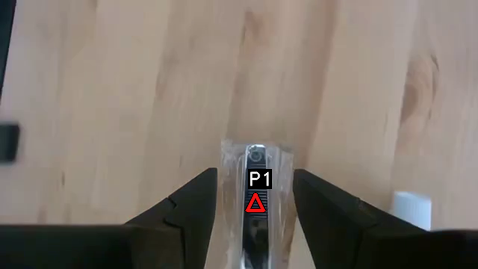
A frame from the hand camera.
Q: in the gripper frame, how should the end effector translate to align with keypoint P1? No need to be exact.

left: 1 millimetre / down: 21 millimetres

